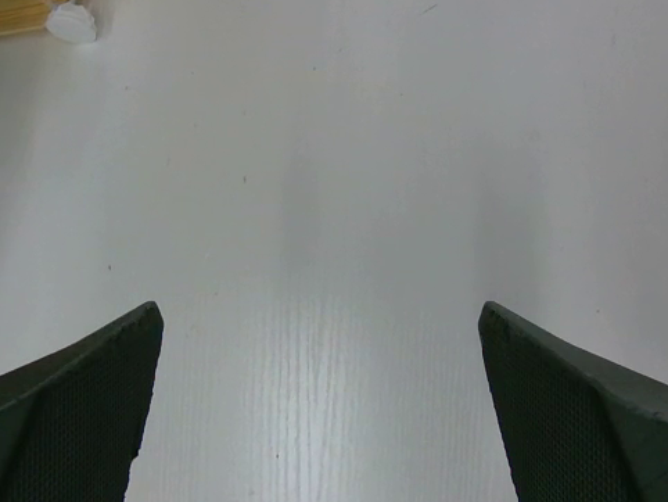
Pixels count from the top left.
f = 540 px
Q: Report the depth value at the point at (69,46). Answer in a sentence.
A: The depth is 429 mm.
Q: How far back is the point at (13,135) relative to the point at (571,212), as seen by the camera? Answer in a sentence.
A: My estimate is 133 mm.
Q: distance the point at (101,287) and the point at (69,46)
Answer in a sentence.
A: I get 204 mm.
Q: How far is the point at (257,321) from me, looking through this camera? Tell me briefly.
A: Roughly 344 mm.
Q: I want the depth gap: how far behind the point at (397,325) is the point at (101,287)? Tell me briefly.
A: 65 mm, approximately.
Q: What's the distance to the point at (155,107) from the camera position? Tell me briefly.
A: About 394 mm.
